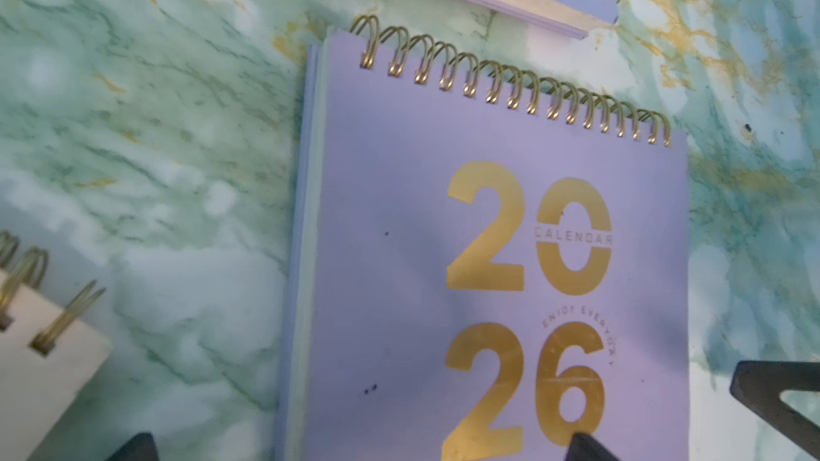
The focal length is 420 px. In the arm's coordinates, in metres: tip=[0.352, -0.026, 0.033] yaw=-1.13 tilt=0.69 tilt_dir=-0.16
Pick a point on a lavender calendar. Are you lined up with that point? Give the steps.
Lavender calendar: at (488, 313)
Going straight down, the gripper lands at: (329, 431)
Gap right in the picture ≈ 0.052 m
Gap up in the picture ≈ 0.026 m
Picture right, in the arm's axes = (cos(yaw), sin(yaw)) = (cos(-1.13), sin(-1.13)) = (0.427, -0.904)
Picture up, in the arm's axes = (-sin(yaw), cos(yaw)) = (0.904, 0.427)
Move = gap right · picture right + gap up · picture up = 0.052 · (0.427, -0.904) + 0.026 · (0.904, 0.427) = (0.046, -0.036) m
New position = tip + move = (0.352, -0.026) + (0.046, -0.036) = (0.398, -0.062) m
Distance to move = √(0.046² + (-0.036)²) = 0.058 m
Lined up (within 0.02 m)? 0.058 ≥ 0.02, so no
